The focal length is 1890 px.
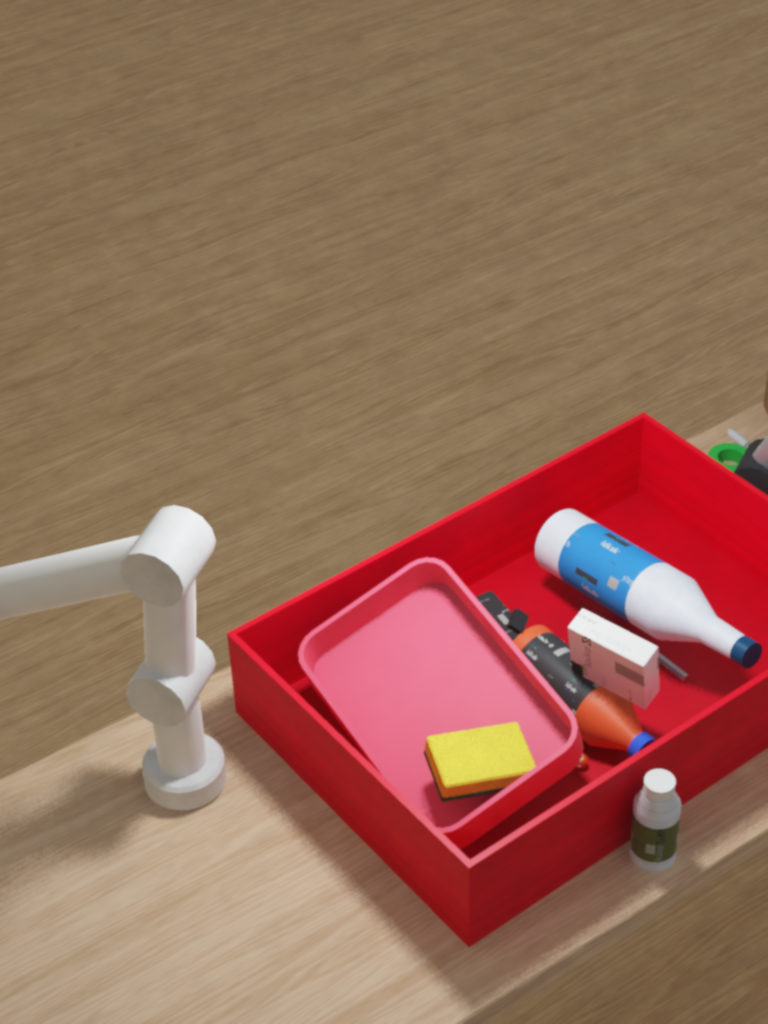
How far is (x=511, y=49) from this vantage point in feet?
15.369

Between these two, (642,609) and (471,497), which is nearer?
(642,609)

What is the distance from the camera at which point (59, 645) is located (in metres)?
3.113

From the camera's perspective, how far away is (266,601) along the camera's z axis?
318.0 centimetres

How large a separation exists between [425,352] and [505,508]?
1.578 metres

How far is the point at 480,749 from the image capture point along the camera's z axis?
1.900 meters

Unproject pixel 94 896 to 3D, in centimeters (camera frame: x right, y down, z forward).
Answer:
(-28.8, 38.2, 187.6)

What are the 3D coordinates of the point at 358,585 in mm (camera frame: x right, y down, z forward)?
(-28, 81, 2071)

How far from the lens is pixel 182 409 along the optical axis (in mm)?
3595

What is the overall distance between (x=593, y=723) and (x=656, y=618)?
0.137 metres

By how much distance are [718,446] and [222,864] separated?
860mm

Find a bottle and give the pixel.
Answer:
(636,585)

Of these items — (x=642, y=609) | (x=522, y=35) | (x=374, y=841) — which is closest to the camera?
(x=374, y=841)

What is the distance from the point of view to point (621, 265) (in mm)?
3931

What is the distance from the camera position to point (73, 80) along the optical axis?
4623 millimetres

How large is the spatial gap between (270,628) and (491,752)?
0.283m

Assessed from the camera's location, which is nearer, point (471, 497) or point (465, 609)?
point (465, 609)

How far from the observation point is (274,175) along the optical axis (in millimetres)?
4250
